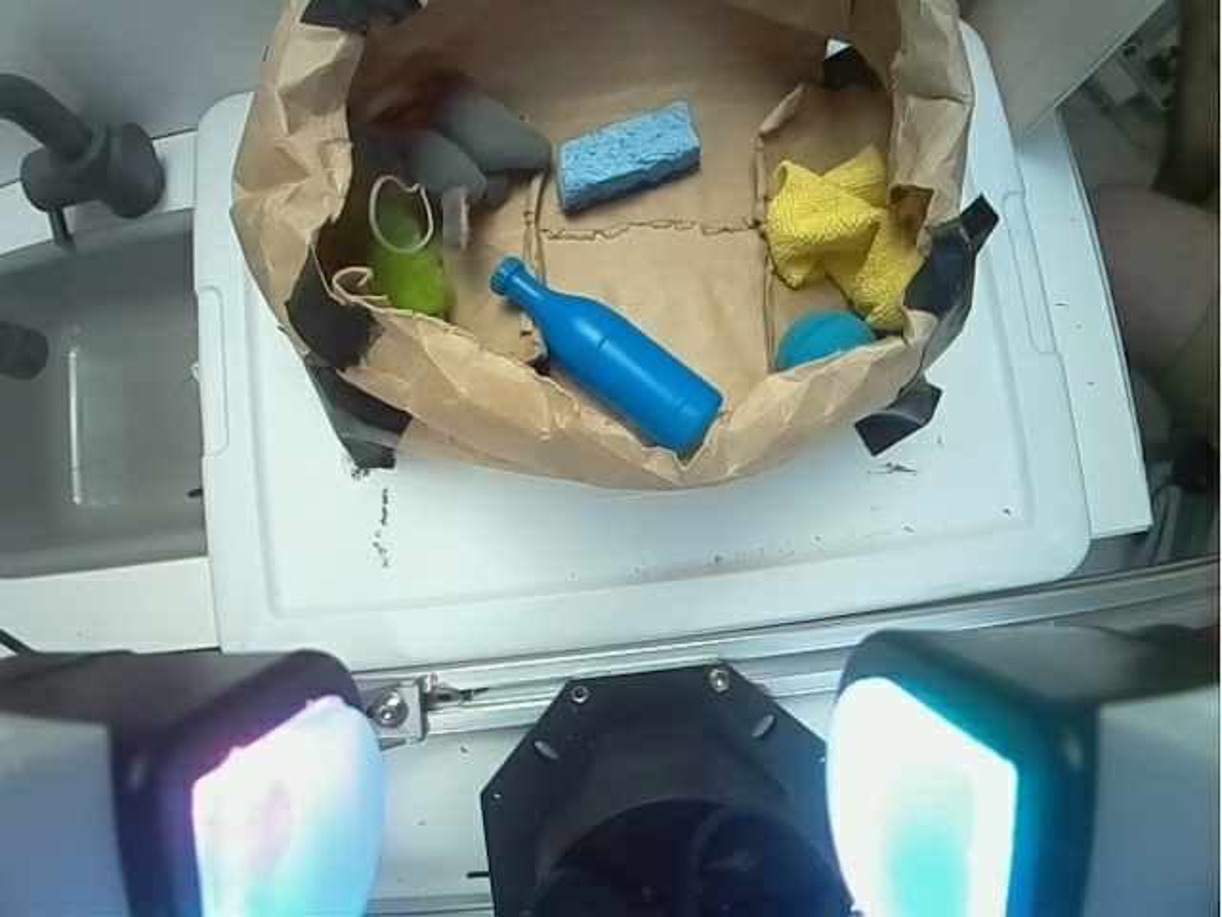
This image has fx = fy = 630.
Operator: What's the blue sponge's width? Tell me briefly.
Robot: My estimate is 32 millimeters.
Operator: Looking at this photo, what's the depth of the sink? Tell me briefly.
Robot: 316 millimeters.
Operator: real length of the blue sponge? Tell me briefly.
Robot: Roughly 67 millimeters.
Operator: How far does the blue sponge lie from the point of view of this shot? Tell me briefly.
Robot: Approximately 278 millimeters.
